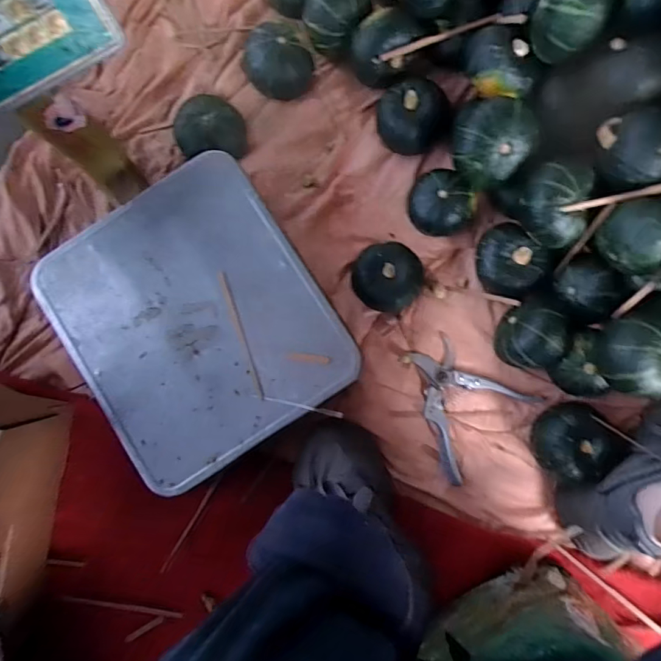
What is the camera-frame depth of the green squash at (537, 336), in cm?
58.4
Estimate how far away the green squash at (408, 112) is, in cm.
60.6
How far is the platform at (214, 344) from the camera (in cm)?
55.4
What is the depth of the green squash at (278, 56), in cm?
61.5
